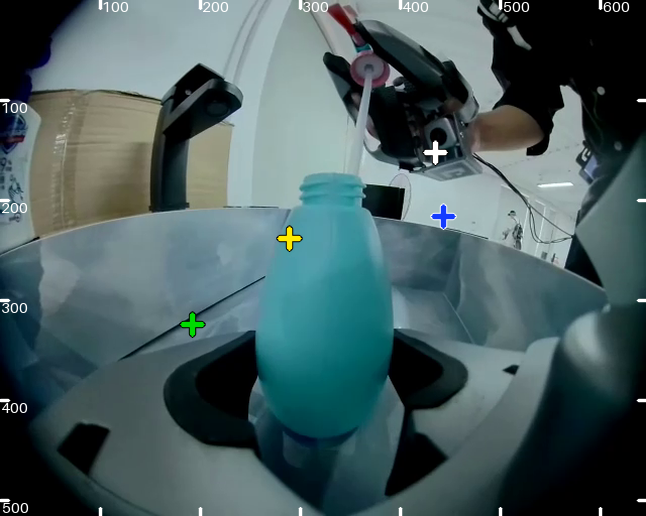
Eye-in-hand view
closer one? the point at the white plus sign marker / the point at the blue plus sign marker the point at the white plus sign marker
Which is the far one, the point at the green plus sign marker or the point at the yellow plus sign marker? the point at the green plus sign marker
